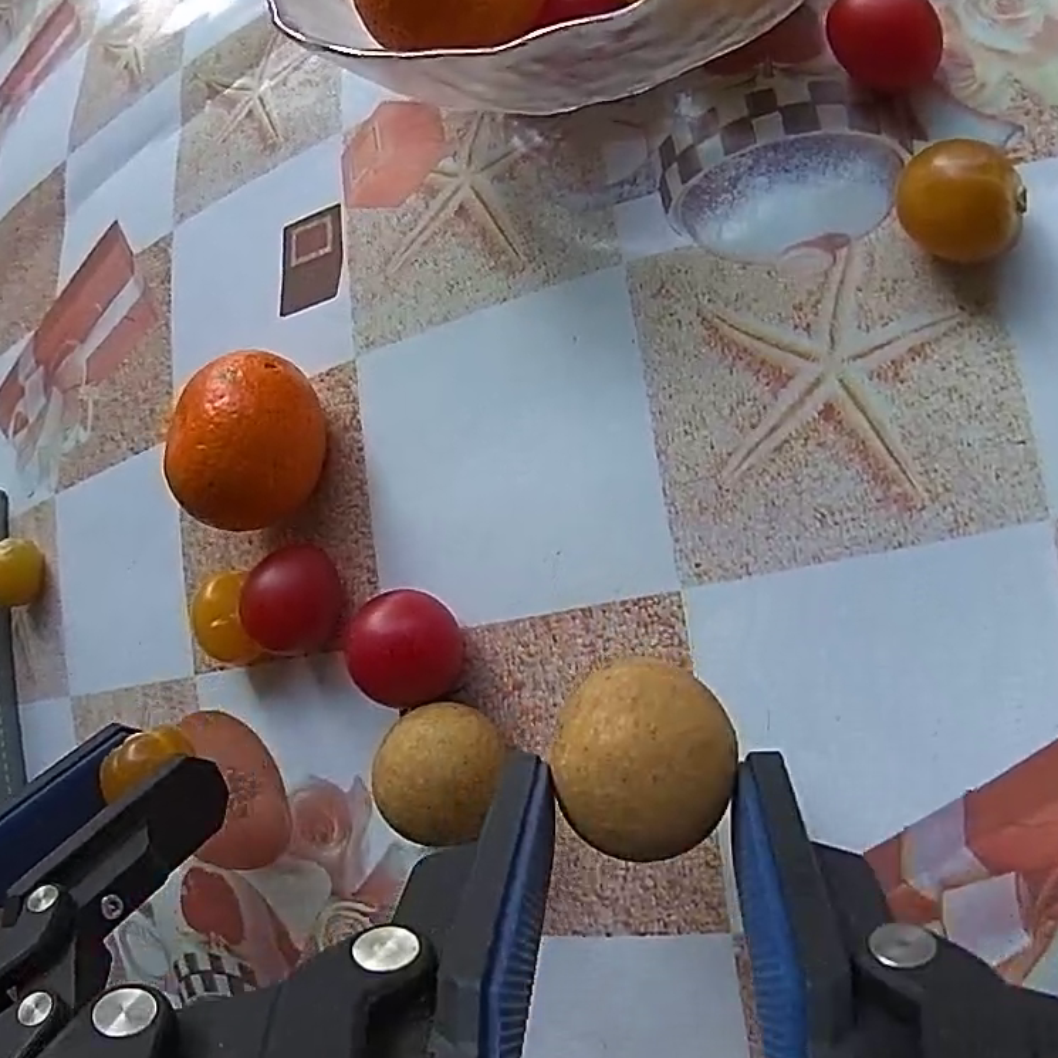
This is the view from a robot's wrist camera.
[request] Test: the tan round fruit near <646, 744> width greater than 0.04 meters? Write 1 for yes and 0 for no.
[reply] 0
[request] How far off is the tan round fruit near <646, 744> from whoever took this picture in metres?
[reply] 0.111 meters.
